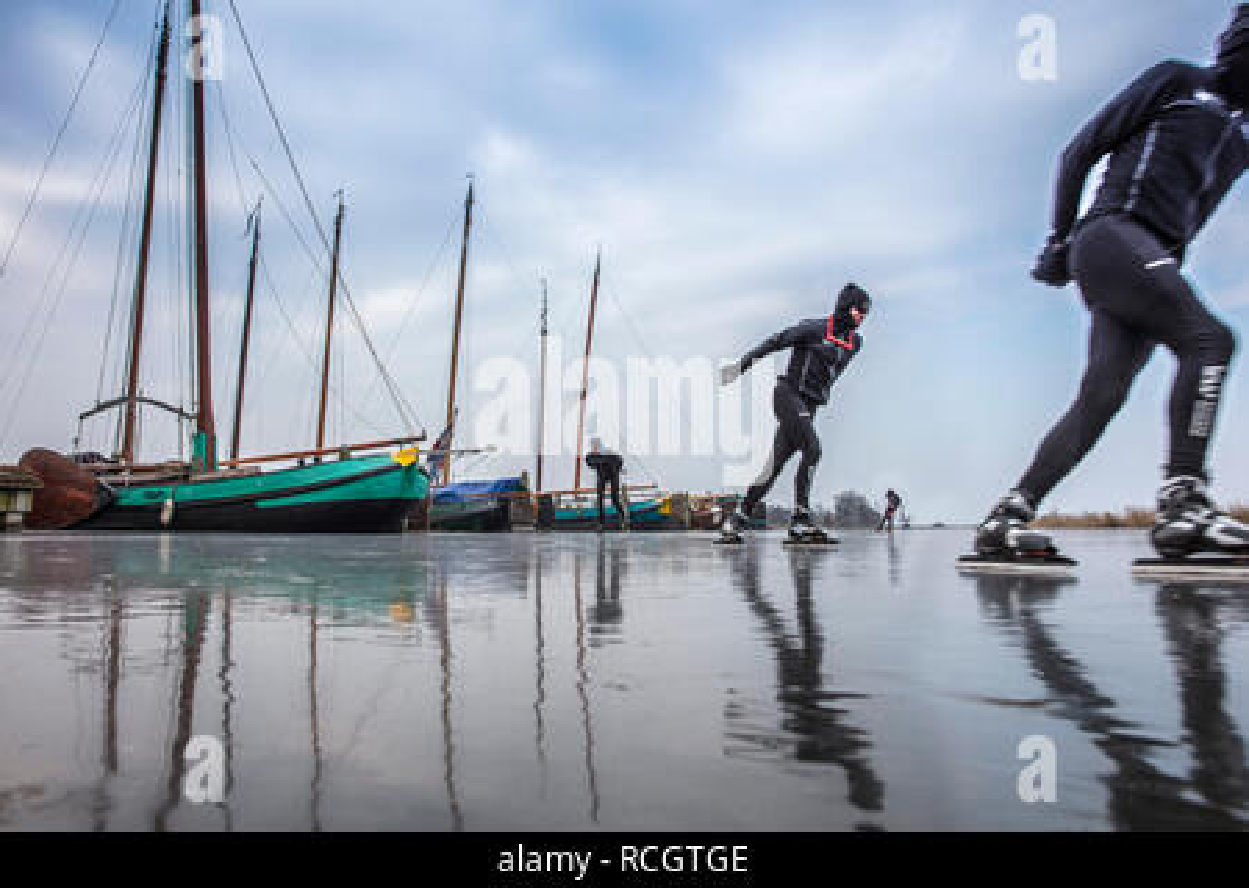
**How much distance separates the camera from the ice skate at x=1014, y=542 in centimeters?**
Approx. 409 cm

